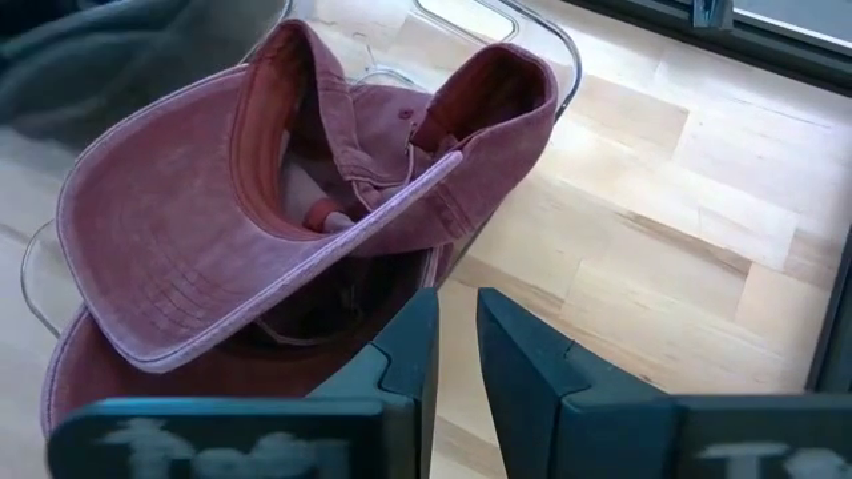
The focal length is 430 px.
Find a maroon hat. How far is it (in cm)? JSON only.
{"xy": [196, 258], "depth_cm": 19.5}
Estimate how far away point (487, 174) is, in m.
0.192
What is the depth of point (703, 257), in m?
0.282
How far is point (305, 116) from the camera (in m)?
0.263
